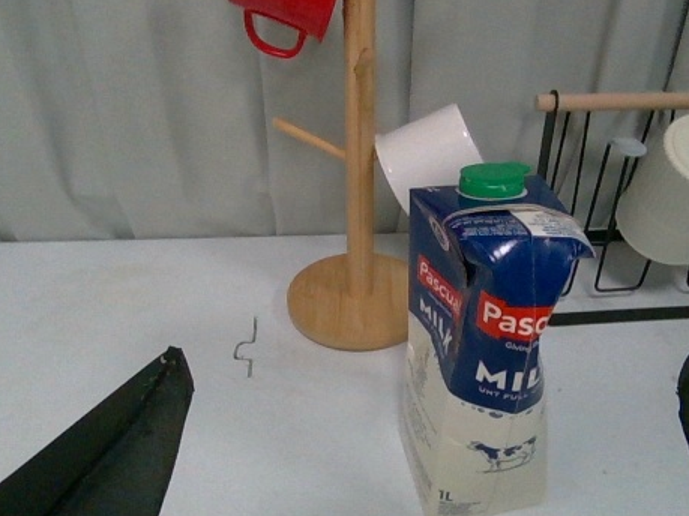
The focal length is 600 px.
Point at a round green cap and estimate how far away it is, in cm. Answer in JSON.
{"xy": [490, 180], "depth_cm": 27.0}
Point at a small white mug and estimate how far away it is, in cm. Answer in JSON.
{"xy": [425, 153], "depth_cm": 42.1}
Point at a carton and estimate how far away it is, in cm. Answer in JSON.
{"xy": [490, 263], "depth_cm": 23.8}
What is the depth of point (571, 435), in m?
0.400
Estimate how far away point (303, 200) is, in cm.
57.8
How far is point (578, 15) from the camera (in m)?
0.497
